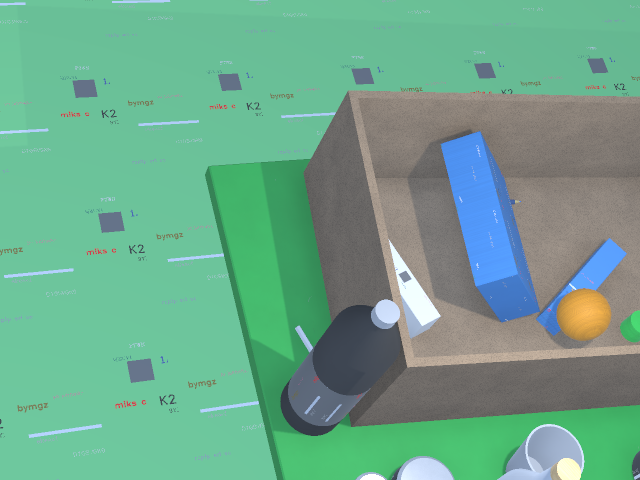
Relative to the camera, is the box at x=489, y=228 farther off than the bottle at x=342, y=367? Reply YES or NO.
=> YES
Need to know if the spot at x=524, y=143 is further from the camera than the spot at x=245, y=405. Reply YES or NO.
=> NO
Straight-line distance, the bottle at x=342, y=367 to the box at x=489, y=228?
=> Roughly 0.35 m
Work out how far the spot at x=560, y=7 is from the spot at x=524, y=143.
=> Roughly 1.59 m
What distance separates the spot at x=303, y=145 from the camera?
=> Roughly 2.85 m
What is the depth value of the spot at x=546, y=339?
=> Roughly 1.80 m
Say the depth of the spot at x=353, y=201.
=> Roughly 1.62 m
From where the camera stands, is the spot at x=527, y=171 or the spot at x=560, y=7 closer?
=> The spot at x=527, y=171
